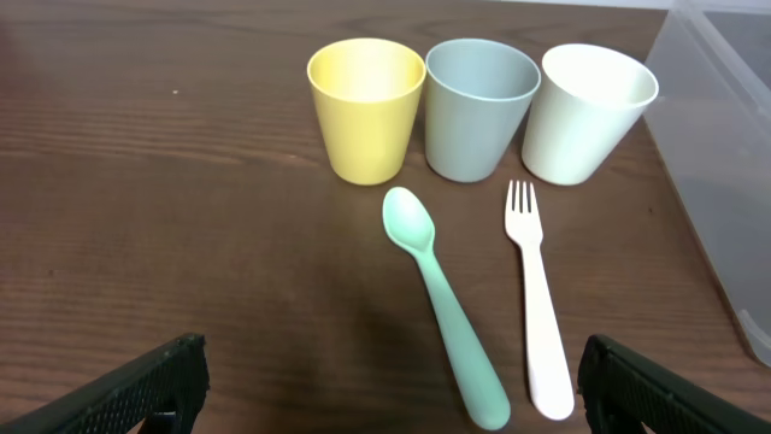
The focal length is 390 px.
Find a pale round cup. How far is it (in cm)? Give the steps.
Pixel: (590, 77)
Endpoints: (574, 183), (606, 48)
Apparent size = sqrt((606 - 574)^2 + (183 - 48)^2) = 139 px
Physical size ≈ 9.9 cm
Depth = focal length * physical size / apparent size = 390 * 9.9 / 139 = 27.8 cm
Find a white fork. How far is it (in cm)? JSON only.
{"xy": [549, 385], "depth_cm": 20.2}
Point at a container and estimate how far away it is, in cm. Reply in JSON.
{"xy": [707, 118], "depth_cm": 29.0}
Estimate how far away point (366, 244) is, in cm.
26.3
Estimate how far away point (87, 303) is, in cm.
22.6
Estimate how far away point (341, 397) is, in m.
0.20
